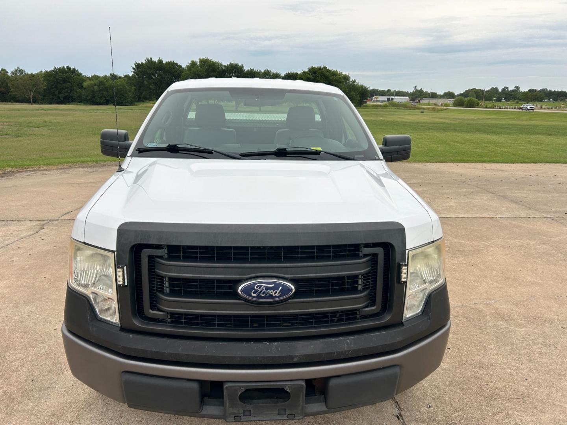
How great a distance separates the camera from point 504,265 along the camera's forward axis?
5.16m

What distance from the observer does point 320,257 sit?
2092 millimetres

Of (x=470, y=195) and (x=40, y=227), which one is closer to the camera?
(x=40, y=227)

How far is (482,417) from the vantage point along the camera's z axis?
2699mm

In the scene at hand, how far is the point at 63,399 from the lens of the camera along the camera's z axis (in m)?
2.79

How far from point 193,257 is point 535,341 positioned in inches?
114

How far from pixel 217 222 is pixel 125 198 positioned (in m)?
0.60

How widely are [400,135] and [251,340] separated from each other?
242 cm

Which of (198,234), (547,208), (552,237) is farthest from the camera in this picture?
(547,208)

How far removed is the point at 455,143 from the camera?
19.7 meters

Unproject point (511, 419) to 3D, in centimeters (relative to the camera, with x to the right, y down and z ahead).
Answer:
(132, 120, 268)

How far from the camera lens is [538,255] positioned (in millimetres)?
5477

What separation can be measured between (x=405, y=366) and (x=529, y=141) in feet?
73.8

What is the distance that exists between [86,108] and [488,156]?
197ft

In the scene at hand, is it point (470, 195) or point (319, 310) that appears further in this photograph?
point (470, 195)

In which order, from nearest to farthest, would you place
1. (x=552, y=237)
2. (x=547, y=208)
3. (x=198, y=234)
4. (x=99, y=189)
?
1. (x=198, y=234)
2. (x=99, y=189)
3. (x=552, y=237)
4. (x=547, y=208)

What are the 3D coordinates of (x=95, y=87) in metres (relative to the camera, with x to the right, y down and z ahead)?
(-6.00, -3.99, 14.73)

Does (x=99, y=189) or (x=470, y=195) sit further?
(x=470, y=195)

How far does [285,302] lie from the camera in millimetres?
2057

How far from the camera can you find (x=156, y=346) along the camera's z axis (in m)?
2.04

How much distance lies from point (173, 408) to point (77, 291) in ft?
2.34

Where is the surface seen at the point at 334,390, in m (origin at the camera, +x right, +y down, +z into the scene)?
(0.23, 0.80, 2.06)

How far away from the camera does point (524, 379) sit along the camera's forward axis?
307 cm
